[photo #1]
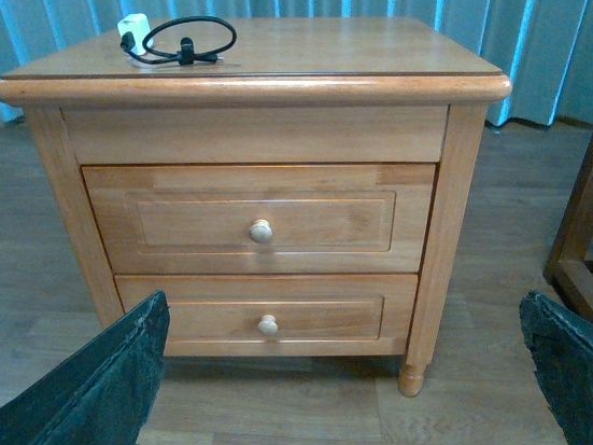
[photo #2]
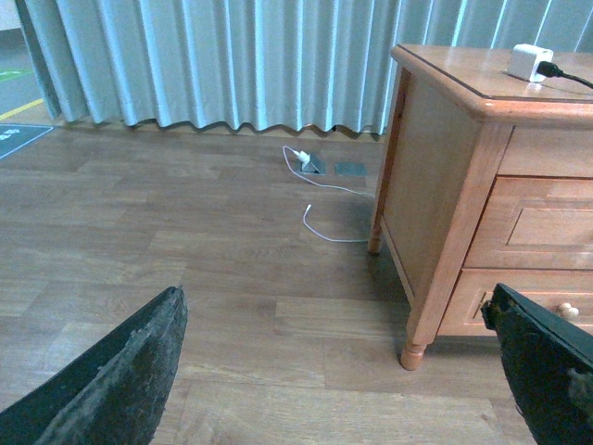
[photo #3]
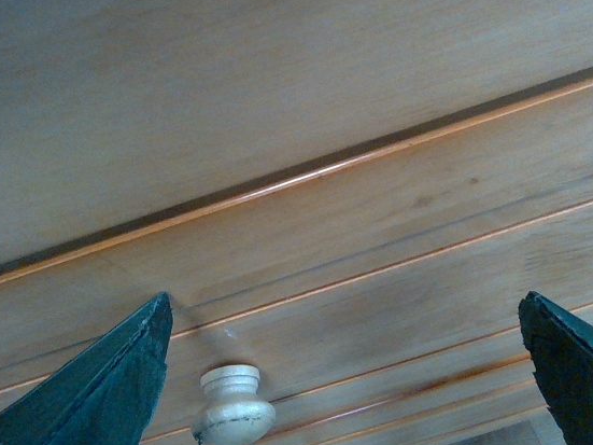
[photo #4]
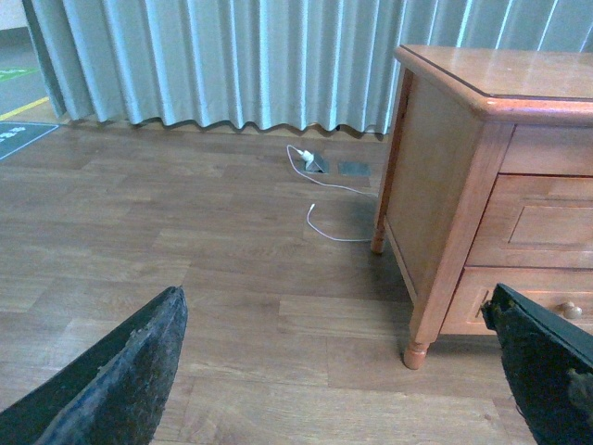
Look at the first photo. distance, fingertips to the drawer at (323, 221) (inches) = 15.0
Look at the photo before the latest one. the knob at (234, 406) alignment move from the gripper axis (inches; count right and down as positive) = [-1.1, 1.8]
